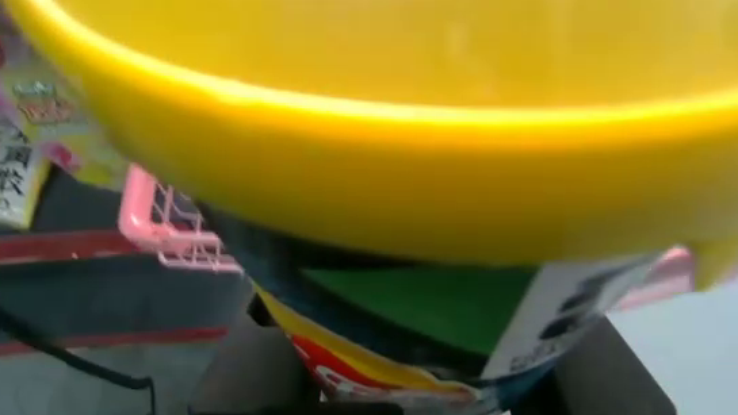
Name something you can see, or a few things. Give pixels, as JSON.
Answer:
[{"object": "lid", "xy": [409, 103]}]

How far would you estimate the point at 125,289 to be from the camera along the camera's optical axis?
931 millimetres

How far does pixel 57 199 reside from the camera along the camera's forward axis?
1.913 ft

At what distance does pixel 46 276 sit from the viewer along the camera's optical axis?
936 mm

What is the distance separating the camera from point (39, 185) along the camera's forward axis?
0.57m

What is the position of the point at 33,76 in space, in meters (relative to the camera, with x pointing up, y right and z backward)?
(0.137, -0.351, -0.460)

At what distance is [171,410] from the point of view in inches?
37.85

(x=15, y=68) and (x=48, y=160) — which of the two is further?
(x=48, y=160)

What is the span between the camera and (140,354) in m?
0.99

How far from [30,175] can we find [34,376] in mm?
614

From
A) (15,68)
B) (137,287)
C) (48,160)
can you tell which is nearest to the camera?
(15,68)

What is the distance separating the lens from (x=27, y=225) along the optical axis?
558 millimetres

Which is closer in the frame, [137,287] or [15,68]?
[15,68]

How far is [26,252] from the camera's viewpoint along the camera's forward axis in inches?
22.59

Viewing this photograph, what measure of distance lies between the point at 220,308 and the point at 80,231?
1.311 feet

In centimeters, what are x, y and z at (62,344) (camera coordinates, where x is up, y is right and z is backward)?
(-28.1, -62.9, -90.1)

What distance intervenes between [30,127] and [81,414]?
70.9cm
